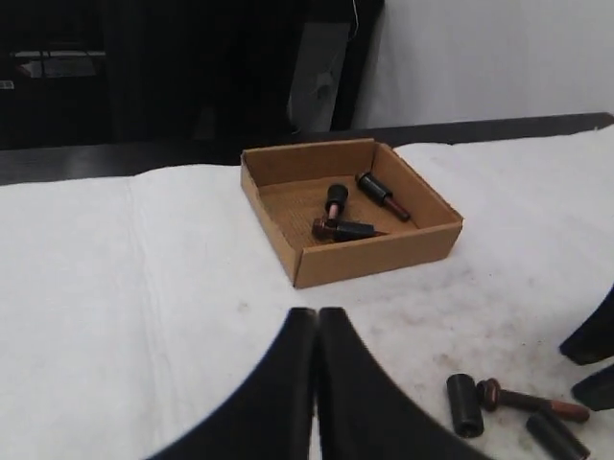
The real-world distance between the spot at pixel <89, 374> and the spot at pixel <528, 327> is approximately 32 centimetres.
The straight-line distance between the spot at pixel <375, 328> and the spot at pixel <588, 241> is 28 centimetres.
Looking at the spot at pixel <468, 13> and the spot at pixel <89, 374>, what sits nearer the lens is the spot at pixel <89, 374>.
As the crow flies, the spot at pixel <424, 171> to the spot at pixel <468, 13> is 69 centimetres.
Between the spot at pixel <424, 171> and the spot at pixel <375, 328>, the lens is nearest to the spot at pixel <375, 328>.
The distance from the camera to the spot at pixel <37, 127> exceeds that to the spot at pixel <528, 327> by 118 centimetres.
